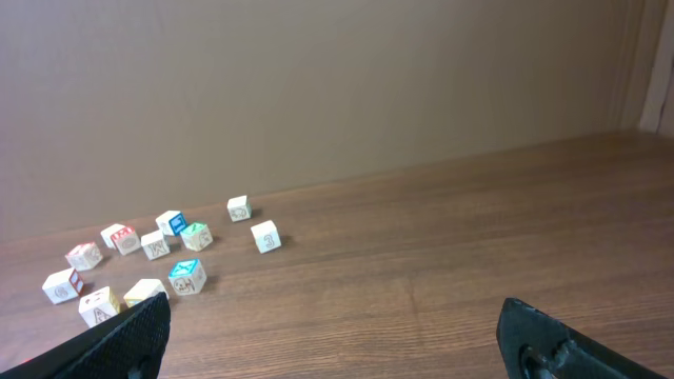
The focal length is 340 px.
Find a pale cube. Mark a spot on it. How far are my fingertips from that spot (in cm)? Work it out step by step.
Where the fingertips would meet: pixel (332, 314), depth ≈ 9.5 cm
Pale cube: pixel (61, 287), depth ≈ 44.0 cm
Ahead = object depth - fingertip depth = 44.0 - 9.5 = 34.5 cm
Right of the fingertips ≈ -35.4 cm
Down from the fingertips ≈ 9.4 cm
Distance = sqrt(ahead^2 + right^2 + down^2) = sqrt(34.5^2 + (-35.4)^2 + 9.4^2) = 50.3 cm
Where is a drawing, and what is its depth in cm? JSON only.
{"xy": [183, 283], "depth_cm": 40.4}
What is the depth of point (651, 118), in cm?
58.1
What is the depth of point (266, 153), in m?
0.61
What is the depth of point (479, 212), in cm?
44.6
